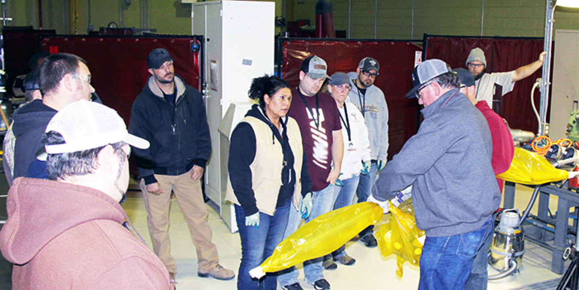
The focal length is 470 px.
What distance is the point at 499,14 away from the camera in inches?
373

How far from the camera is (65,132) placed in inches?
49.7

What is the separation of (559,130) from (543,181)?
401 cm

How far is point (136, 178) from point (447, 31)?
819 cm

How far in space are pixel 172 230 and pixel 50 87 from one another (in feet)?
8.99

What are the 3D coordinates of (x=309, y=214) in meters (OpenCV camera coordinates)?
(0.16, 0.54, 3.64)

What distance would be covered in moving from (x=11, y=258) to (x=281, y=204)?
1.96 m

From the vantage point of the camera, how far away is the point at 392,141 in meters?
7.07

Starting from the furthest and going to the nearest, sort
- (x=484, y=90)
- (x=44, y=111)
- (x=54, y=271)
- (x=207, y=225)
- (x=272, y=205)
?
1. (x=484, y=90)
2. (x=207, y=225)
3. (x=272, y=205)
4. (x=44, y=111)
5. (x=54, y=271)

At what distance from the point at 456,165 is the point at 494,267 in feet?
7.18

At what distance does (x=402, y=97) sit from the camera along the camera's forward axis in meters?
6.95

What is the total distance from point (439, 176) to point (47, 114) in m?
1.97

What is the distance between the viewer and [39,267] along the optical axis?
116 centimetres

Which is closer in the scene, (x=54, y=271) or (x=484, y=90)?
(x=54, y=271)

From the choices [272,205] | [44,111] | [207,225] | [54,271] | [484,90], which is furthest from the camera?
[484,90]

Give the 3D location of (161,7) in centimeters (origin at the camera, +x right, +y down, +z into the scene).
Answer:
(-424, -453, 1550)

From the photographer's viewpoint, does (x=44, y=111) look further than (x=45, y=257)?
Yes

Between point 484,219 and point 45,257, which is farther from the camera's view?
point 484,219

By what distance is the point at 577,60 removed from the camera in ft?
22.8

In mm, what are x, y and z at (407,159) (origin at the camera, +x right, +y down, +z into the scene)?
(599, 72, 2381)

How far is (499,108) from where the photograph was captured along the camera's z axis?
19.3 feet

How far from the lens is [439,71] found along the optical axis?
2510 millimetres

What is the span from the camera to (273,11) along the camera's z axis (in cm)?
482
